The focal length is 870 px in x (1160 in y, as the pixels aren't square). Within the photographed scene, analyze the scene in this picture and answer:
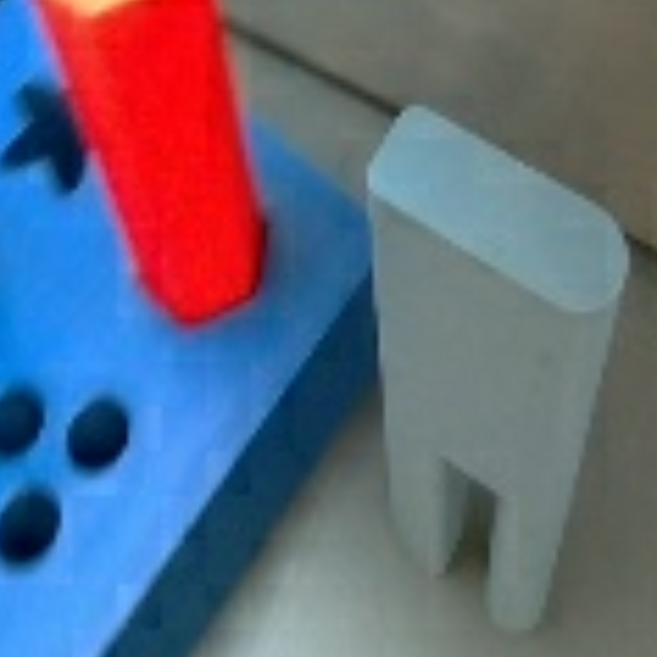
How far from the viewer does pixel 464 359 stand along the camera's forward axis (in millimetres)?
189

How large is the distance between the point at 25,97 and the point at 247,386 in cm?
13.0

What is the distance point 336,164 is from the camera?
366 mm

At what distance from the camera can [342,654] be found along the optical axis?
11.35 inches

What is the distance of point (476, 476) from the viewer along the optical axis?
0.734 feet

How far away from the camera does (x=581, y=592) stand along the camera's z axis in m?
0.286

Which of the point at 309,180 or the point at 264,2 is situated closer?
the point at 309,180

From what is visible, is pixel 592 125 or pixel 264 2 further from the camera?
pixel 264 2

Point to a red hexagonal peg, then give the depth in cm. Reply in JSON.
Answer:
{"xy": [158, 80], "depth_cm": 21.7}

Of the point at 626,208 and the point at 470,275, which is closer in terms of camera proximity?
the point at 470,275

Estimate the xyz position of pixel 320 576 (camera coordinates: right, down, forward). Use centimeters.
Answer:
(-0.2, 6.1, 29.9)

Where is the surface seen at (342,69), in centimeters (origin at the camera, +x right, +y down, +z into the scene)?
(0.7, -8.4, 37.2)

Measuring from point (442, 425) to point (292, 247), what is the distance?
9.2 cm

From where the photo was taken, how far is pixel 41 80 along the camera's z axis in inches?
13.04

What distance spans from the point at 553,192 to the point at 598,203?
177 millimetres

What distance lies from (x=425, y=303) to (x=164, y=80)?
0.081 m

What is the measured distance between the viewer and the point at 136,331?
28.4 cm

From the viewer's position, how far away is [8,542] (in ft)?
0.884
